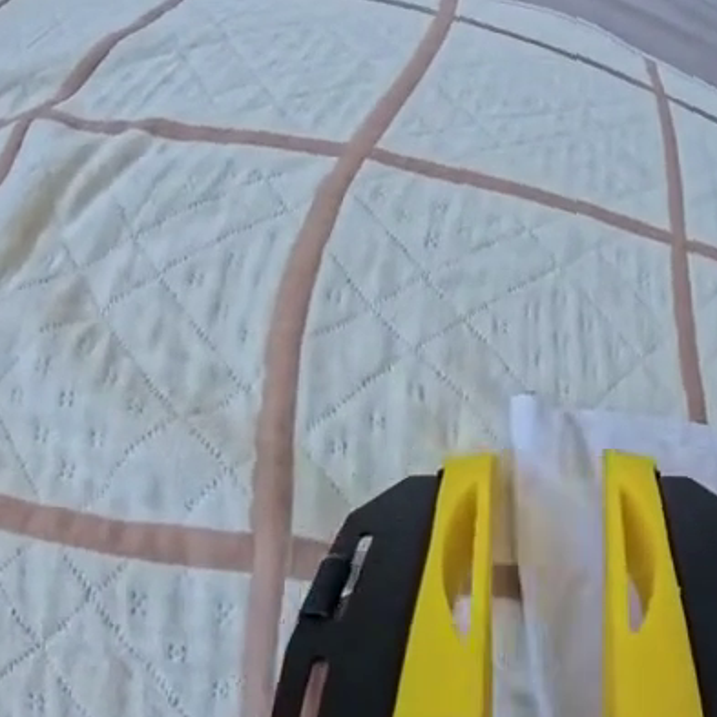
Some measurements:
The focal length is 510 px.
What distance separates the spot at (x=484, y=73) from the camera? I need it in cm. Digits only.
33.1

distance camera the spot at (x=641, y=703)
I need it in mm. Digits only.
51

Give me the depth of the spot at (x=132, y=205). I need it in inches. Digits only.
9.3

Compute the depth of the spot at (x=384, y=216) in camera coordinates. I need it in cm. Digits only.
24.7

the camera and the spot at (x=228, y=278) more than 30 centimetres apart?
No

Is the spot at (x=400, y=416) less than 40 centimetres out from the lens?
Yes

